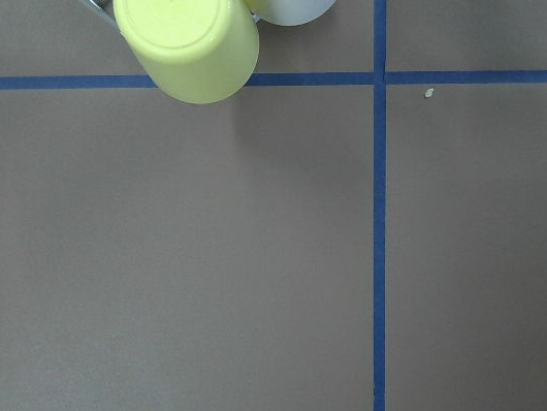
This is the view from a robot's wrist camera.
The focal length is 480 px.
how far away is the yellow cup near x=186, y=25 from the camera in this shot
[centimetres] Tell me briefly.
Roughly 22.5 centimeters.
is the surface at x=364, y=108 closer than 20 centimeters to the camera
No
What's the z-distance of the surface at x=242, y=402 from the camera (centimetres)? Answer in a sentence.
It's 40.1 centimeters away.
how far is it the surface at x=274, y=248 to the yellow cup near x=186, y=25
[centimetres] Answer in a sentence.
I'd say 20.7 centimeters.
